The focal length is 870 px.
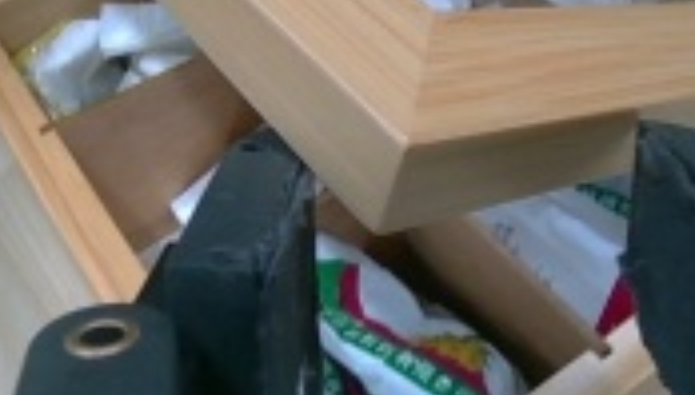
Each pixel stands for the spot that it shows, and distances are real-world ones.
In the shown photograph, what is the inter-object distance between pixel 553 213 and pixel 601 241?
0.01m

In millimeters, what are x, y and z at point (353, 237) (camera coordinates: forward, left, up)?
(229, -2, -10)

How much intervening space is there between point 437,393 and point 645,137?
3.79 inches

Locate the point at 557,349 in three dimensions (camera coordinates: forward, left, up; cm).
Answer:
(19.6, -4.7, -3.4)

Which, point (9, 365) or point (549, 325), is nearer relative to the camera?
point (549, 325)

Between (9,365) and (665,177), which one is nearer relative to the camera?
(665,177)

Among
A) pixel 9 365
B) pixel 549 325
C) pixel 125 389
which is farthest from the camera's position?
pixel 9 365

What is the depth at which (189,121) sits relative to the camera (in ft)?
0.87

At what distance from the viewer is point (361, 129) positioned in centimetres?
8.3

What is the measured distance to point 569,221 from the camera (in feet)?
0.69

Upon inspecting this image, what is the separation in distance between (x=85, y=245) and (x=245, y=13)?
13.2 centimetres

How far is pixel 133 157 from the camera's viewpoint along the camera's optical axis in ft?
0.86

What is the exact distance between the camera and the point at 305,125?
9.1 centimetres

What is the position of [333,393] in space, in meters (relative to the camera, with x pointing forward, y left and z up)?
(0.179, 0.002, -0.039)

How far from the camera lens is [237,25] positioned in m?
0.10

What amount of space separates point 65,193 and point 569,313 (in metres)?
0.13

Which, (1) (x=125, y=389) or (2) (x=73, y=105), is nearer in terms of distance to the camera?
(1) (x=125, y=389)

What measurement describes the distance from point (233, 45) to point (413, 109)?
1.01 inches

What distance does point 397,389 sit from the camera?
0.17 m

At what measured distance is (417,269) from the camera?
0.24 metres

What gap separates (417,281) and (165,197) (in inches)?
3.43

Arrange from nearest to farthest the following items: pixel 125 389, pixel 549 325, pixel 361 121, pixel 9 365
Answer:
pixel 125 389 < pixel 361 121 < pixel 549 325 < pixel 9 365

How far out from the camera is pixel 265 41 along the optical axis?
9.3 cm
